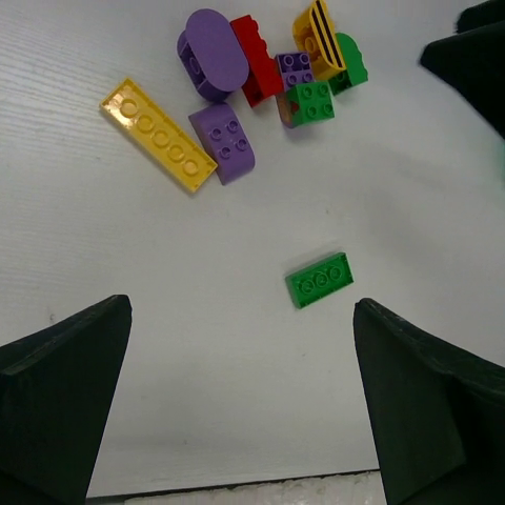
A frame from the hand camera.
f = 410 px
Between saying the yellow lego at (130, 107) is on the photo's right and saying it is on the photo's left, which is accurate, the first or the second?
The second.
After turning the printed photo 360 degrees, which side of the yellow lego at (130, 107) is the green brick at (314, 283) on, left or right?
Right.
